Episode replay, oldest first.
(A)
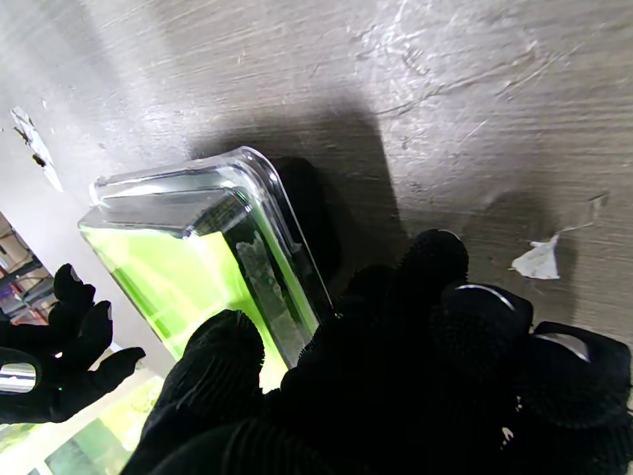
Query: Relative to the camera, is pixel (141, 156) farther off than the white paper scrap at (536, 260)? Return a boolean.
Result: True
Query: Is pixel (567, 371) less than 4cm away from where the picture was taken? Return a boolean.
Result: False
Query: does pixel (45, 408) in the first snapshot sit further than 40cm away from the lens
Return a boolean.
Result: False
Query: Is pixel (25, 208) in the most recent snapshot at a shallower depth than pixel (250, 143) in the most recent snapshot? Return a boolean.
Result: False
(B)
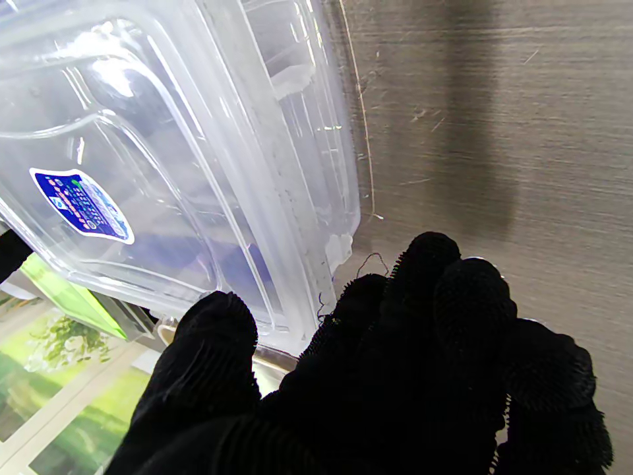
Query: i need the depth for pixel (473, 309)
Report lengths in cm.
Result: Roughly 9.9cm.
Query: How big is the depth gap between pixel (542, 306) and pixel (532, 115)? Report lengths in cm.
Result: About 4.9cm further away.
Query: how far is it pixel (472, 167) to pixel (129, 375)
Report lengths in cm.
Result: They're about 59.5cm apart.
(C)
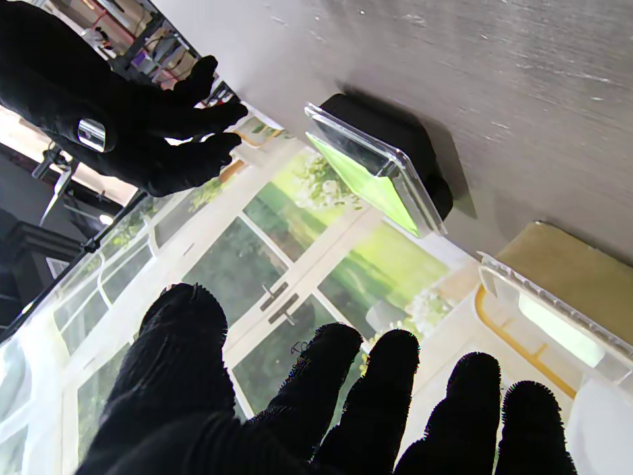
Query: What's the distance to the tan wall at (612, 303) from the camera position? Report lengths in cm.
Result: Estimated at 23.4cm.
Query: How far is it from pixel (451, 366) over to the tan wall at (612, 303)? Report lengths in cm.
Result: Roughly 28.2cm in a straight line.
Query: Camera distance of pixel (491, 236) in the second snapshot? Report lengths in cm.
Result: Roughly 16.0cm from the viewpoint.
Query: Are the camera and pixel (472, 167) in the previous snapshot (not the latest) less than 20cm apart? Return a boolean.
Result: True
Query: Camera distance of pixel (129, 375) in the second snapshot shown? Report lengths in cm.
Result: The depth is 55.9cm.
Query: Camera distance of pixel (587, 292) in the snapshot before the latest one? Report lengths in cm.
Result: 15.3cm from the camera.
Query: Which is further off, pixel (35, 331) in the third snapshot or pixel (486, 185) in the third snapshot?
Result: Pixel (35, 331) in the third snapshot, by depth.
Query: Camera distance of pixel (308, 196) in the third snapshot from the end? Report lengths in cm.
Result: I'd estimate 15.4cm.
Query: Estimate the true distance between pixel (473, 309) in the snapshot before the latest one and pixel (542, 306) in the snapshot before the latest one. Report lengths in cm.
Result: The distance is about 9.8cm.
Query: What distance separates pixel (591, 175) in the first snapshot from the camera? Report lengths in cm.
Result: Approximately 8.5cm.
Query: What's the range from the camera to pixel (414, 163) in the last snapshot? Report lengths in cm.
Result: Roughly 33.2cm from the viewpoint.
